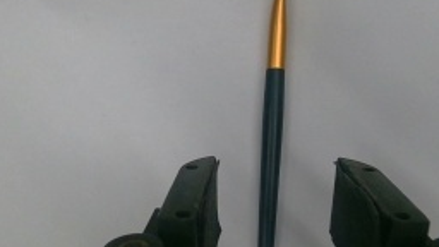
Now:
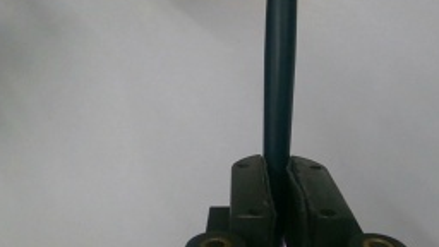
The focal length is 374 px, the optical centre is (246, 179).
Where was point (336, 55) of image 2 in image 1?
[228, 57]
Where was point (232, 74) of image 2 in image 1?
[81, 78]
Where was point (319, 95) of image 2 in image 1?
[204, 120]
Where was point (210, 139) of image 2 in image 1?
[58, 181]
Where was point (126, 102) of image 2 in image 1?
out of view
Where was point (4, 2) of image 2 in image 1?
out of view
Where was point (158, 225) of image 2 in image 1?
out of view
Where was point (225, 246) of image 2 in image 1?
on the gripper
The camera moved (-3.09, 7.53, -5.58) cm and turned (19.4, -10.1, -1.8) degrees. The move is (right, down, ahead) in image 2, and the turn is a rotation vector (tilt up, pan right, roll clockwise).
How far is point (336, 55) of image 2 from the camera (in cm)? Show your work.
In image 1: (228, 57)
Lens distortion: small
Corrected for the turn = (228, 57) rotated by (-19.4, 10.1, 1.8) degrees = (296, 188)
Disparity in y = 188 - 55 = 133 px
Pixels from centre = 188 - 179 = 9 px
Depth = (focal length * move down - pixels from centre * move ahead) / disparity = (374 * 7.53 - 9 * (-5.58)) / 133 = (2816.22 - (-50.22)) / 133 = 2866.44 / 133 = 21.6 cm
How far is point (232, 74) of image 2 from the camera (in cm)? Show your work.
In image 1: (81, 78)
Lens distortion: small
Corrected for the turn = (81, 78) rotated by (-19.4, 10.1, 1.8) degrees = (160, 206)
Disparity in y = 206 - 74 = 132 px
Pixels from centre = 206 - 179 = 27 px
Depth = (focal length * move down - pixels from centre * move ahead) / disparity = (374 * 7.53 - 27 * (-5.58)) / 132 = (2816.22 - (-150.66)) / 132 = 2966.88 / 132 = 22.5 cm
